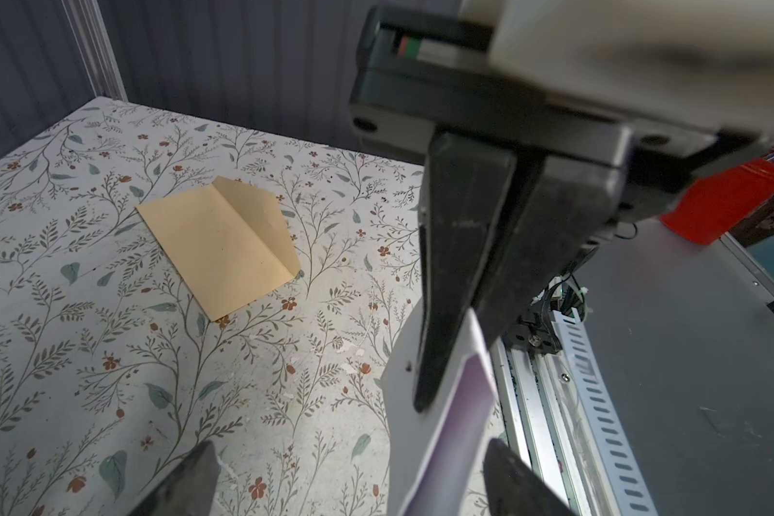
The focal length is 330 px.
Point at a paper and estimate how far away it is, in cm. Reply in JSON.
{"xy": [218, 226], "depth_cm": 45.4}
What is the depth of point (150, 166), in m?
0.513
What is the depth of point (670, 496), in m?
0.320
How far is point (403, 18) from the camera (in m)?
0.085
